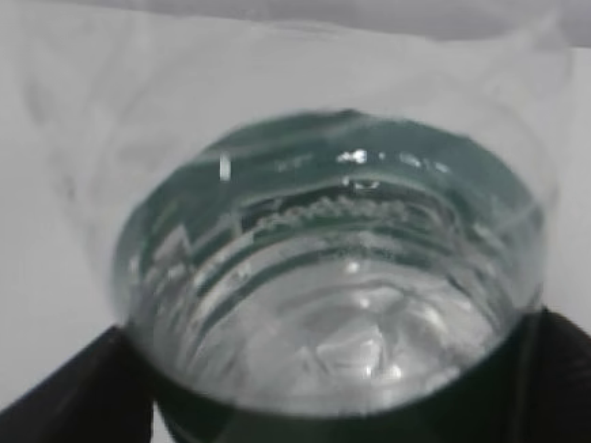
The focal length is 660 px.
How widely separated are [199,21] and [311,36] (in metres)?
0.065

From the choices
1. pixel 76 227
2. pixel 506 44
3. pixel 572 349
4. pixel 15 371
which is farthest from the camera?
pixel 506 44

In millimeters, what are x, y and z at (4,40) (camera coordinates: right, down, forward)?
(-156, -98, 373)

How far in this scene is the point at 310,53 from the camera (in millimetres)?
314

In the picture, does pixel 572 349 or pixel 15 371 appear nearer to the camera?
pixel 572 349

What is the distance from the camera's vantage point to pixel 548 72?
0.919ft

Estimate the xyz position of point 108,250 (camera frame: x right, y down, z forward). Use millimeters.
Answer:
(-61, 10, 224)

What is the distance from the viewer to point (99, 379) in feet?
0.330

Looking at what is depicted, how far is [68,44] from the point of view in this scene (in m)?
0.357

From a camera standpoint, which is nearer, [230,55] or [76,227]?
[76,227]

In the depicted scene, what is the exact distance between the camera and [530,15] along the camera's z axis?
0.298m

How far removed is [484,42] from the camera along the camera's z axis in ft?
0.987

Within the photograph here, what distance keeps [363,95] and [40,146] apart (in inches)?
5.36

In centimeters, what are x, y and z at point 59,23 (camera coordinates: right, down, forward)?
(-12.9, -10.9, 37.8)

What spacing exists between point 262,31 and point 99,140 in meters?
0.101

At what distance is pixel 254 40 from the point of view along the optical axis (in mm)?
328

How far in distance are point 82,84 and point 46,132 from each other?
0.041m

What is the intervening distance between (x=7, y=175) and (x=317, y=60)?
0.140 meters

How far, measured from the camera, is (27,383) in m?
0.186

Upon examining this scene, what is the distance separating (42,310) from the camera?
0.681 feet

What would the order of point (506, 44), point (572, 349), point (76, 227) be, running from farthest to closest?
point (506, 44)
point (76, 227)
point (572, 349)

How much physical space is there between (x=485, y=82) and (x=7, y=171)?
0.652 ft
